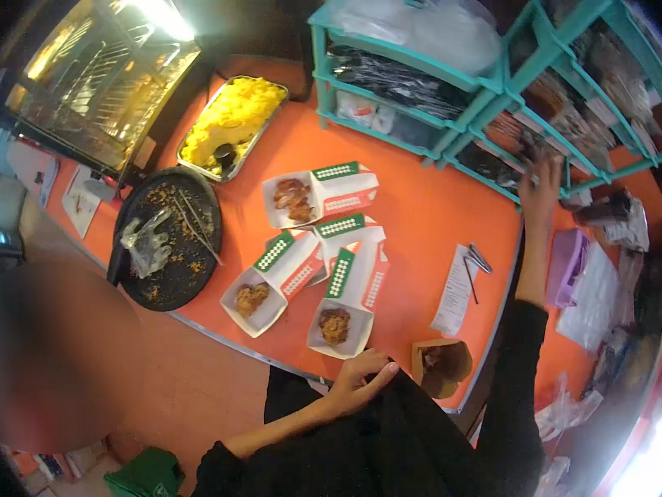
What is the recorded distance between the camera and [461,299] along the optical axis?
54.8cm

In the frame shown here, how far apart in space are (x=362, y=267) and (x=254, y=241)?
0.264 m

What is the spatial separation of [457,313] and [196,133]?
79.2 cm

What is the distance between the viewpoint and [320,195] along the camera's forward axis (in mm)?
535

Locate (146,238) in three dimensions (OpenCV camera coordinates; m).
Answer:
(-0.421, -0.027, 0.471)

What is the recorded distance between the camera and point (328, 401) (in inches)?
12.39

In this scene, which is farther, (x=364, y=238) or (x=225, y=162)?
(x=225, y=162)

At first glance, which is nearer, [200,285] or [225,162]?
[200,285]

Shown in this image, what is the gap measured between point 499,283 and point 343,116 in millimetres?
572

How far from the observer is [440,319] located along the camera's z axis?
54.3 centimetres

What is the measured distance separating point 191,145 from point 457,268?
72.5 cm

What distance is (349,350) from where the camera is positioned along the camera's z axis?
516mm

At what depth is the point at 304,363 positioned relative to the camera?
0.619m

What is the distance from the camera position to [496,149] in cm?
41.8

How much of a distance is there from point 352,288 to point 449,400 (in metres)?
0.423

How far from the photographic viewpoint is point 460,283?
1.818ft

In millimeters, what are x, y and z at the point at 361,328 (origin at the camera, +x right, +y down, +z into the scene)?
(65, 173, 533)

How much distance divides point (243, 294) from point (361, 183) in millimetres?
350

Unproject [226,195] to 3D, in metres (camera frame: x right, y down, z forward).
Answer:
(-0.254, -0.130, 0.573)

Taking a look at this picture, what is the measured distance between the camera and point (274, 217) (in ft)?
1.836
